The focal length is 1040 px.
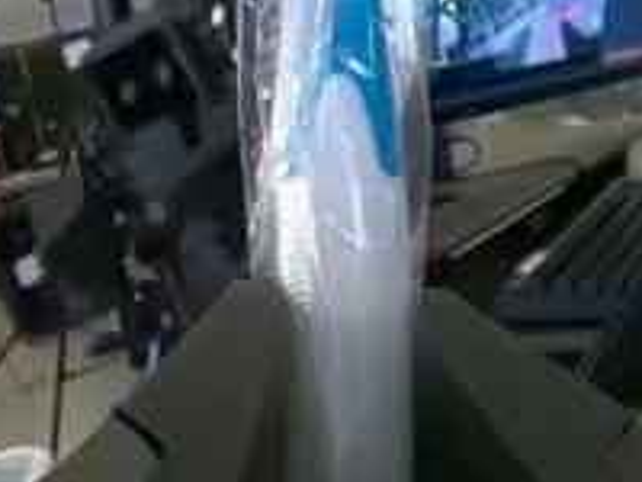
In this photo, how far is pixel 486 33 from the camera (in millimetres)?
1144

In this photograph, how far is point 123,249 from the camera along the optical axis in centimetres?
40.8

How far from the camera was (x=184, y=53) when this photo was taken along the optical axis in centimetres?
43.2

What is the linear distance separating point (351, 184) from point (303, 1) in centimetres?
2.1

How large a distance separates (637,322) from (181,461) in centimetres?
62.9

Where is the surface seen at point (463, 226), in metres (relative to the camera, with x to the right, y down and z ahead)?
(0.131, -0.015, 0.991)

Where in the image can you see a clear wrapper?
(335, 43)

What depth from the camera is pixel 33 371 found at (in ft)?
14.32

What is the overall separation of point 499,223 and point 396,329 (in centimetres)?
90.6

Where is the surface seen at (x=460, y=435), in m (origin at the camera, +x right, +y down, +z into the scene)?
(0.011, 0.015, 0.085)

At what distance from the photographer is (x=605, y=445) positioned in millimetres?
74

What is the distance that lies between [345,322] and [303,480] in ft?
0.05

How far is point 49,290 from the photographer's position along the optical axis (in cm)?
42.9

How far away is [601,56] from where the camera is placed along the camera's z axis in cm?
128.4

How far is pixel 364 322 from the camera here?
0.10m
